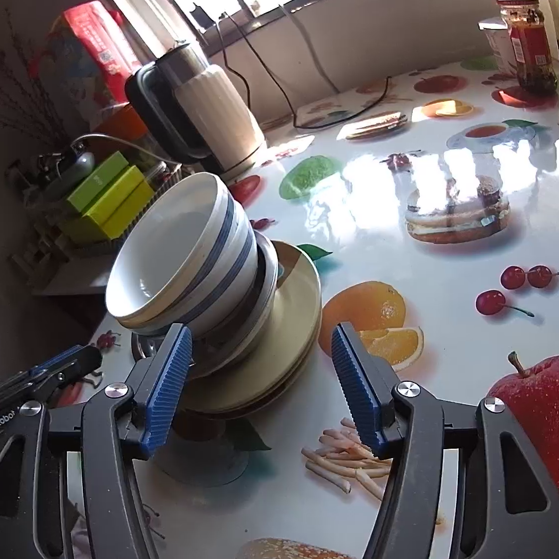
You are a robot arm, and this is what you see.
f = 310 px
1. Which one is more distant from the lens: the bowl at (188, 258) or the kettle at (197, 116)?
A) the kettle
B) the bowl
A) the kettle
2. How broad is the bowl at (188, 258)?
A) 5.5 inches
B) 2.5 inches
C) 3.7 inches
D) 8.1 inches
C) 3.7 inches
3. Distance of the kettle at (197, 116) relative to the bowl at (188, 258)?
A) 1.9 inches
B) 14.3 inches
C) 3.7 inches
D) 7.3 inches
B) 14.3 inches
